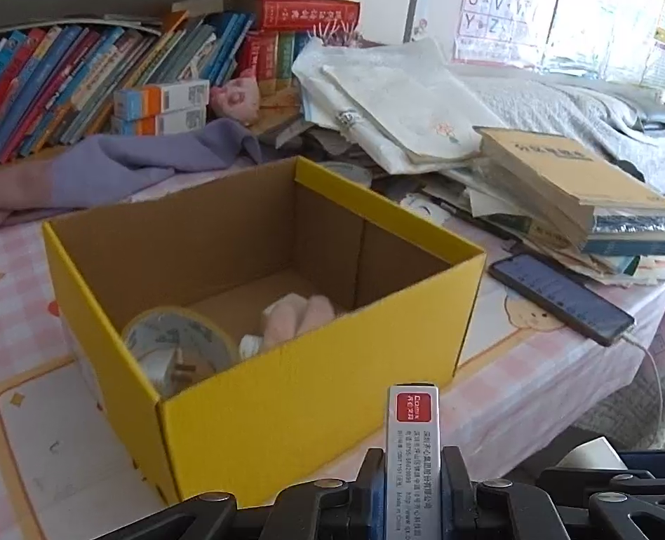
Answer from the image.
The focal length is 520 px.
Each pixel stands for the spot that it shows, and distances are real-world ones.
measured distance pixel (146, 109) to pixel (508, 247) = 545 millimeters.
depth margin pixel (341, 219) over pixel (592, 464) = 272 millimeters.
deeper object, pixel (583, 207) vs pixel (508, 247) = Pixel (508, 247).
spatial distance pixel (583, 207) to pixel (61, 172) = 627 millimeters.
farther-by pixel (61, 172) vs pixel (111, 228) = 222 millimeters.
